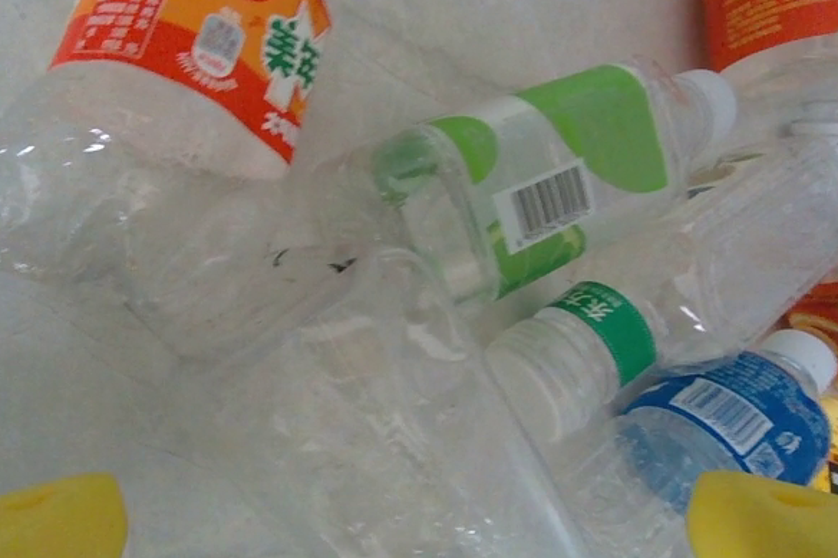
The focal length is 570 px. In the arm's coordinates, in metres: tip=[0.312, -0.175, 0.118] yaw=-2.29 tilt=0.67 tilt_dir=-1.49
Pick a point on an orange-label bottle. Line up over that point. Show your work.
Orange-label bottle: pixel (228, 22)
Going straight down, the gripper lands at: (362, 475)
Offset right in the picture: about -0.019 m
Offset up in the picture: about 0.092 m
Picture right, in the arm's axes = (cos(yaw), sin(yaw)) = (cos(-2.29), sin(-2.29)) = (-0.659, -0.752)
Picture up, in the arm's axes = (-sin(yaw), cos(yaw)) = (0.752, -0.659)
Move = offset right * picture right + offset up * picture up = -0.019 * (-0.659, -0.752) + 0.092 * (0.752, -0.659) = (0.082, -0.046) m
Target = tip + move = (0.312, -0.175) + (0.082, -0.046) = (0.394, -0.221) m
Length of the move = sqrt(0.082^2 + (-0.046)^2) = 0.094 m
Lined up already (within 0.02 m)? 0.094 >= 0.02, so no
